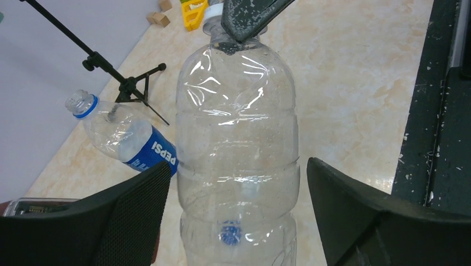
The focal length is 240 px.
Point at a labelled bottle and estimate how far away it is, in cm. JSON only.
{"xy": [123, 135], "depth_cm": 28.4}
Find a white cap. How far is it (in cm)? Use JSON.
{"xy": [213, 11], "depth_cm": 10.7}
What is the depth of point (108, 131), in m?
0.27
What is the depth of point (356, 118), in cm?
37.6
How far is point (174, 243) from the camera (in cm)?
38.0
